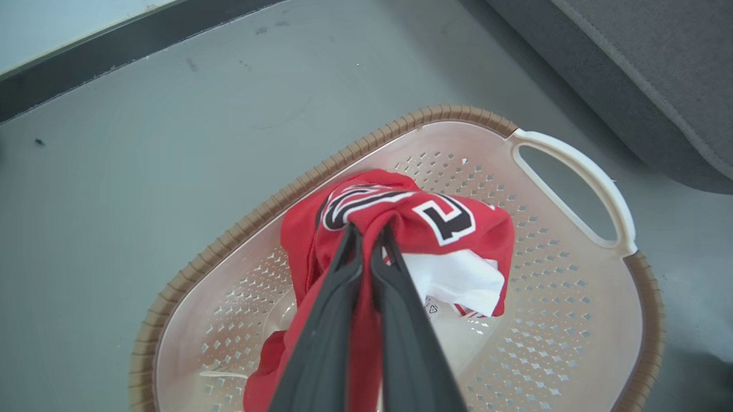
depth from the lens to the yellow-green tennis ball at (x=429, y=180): not in the image
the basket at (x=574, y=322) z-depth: 8.5 in
